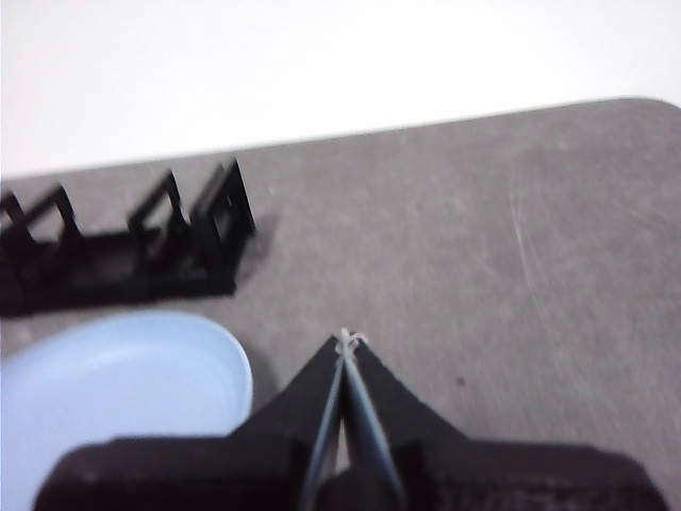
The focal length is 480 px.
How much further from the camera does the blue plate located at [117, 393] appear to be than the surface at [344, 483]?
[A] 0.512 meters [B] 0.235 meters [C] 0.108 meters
B
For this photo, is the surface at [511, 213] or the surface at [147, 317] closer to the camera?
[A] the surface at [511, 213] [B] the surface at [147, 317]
B
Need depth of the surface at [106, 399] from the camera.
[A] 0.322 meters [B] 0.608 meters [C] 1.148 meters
A
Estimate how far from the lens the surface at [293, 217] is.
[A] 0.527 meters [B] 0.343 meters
A
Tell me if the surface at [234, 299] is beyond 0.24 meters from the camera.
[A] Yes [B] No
A
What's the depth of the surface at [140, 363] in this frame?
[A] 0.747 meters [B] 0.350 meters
B
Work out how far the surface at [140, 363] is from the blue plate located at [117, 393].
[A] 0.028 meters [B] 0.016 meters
A
